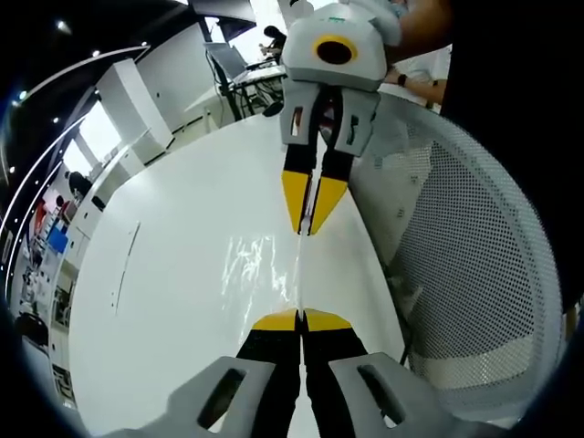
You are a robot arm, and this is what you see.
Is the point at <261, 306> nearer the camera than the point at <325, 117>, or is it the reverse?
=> Should be the point at <325, 117>.
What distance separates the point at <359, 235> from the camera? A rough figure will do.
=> It's about 27 centimetres away.
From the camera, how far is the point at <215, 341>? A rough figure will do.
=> Depth: 21 centimetres.
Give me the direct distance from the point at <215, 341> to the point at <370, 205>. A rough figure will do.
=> roughly 31 centimetres
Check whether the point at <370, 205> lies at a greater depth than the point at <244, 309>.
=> yes
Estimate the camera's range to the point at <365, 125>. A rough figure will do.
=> Looks like 14 centimetres.
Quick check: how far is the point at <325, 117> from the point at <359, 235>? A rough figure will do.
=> Close to 17 centimetres.
